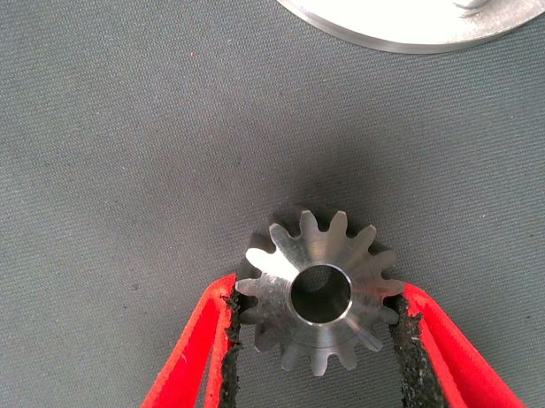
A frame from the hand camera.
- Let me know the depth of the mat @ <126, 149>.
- Roughly 10.4 cm from the viewpoint.
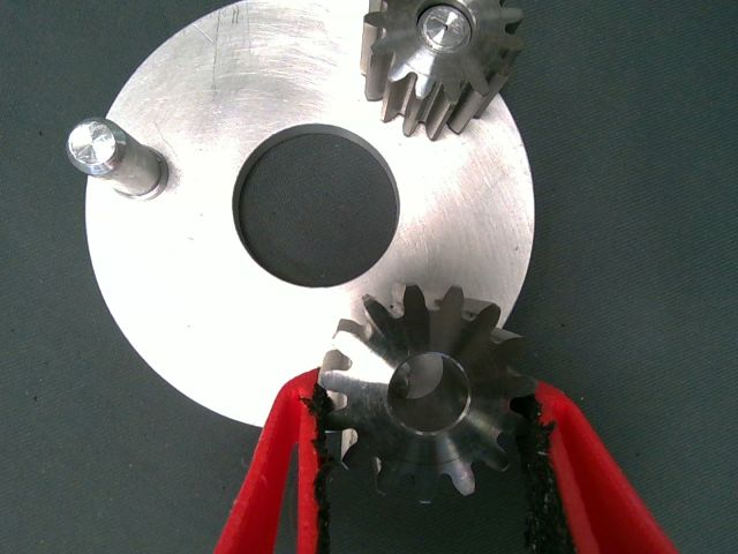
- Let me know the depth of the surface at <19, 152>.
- Roughly 13.4 cm from the viewpoint.
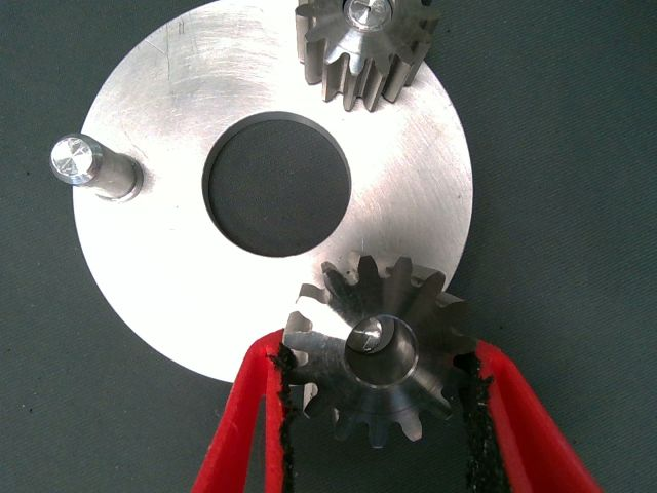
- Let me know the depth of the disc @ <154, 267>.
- Roughly 12.9 cm from the viewpoint.
